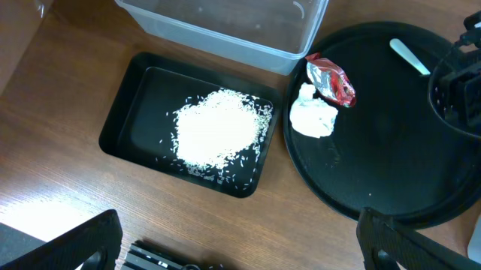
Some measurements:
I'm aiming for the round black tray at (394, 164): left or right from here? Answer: right
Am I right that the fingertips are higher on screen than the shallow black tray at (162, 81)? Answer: no
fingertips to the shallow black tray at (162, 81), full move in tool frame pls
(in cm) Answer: left by 14.4 cm; down by 3.6 cm; forward by 37.6 cm
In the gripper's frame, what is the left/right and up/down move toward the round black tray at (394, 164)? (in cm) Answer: right by 26.3 cm; down by 15.5 cm
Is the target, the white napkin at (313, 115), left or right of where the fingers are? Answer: right
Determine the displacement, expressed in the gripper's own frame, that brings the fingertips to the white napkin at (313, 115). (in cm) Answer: right by 11.8 cm; down by 7.6 cm; forward by 30.4 cm
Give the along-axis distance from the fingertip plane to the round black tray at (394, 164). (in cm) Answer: 28.0 cm
